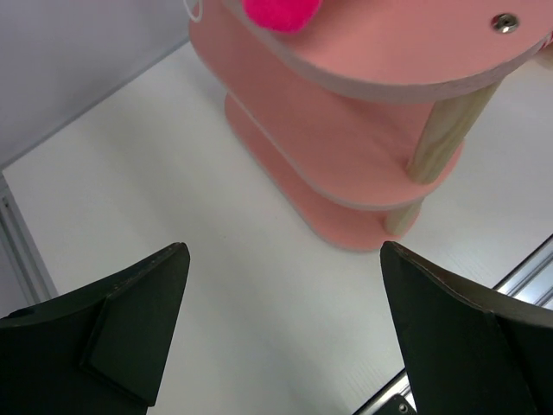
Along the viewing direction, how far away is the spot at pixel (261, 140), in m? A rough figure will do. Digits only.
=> 0.56
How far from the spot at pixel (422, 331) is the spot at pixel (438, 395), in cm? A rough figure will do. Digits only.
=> 2
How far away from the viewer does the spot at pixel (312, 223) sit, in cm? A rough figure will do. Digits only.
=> 50
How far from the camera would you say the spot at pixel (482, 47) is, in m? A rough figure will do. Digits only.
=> 0.16
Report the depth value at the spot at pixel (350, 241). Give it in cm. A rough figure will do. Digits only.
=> 48
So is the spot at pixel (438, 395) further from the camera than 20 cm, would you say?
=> Nope
